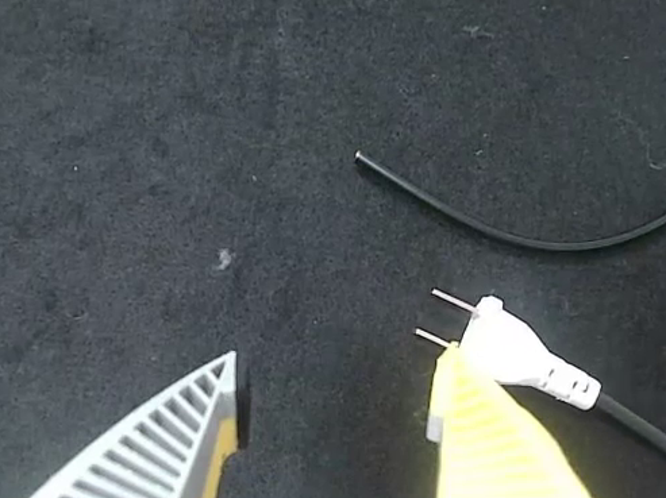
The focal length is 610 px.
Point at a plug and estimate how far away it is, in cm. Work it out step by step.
Location: (500, 344)
Opposite edges: (436, 290), (575, 407)
Apparent span = sqrt((575 - 436)**2 + (407 - 290)**2) = 182 px
True span ~ 4.9 cm
Distance from the camera = focal length * true span / apparent span = 610 * 4.9 / 182 = 16.4 cm
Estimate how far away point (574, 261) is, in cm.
18.5
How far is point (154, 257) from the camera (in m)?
0.185
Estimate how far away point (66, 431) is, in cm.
17.3
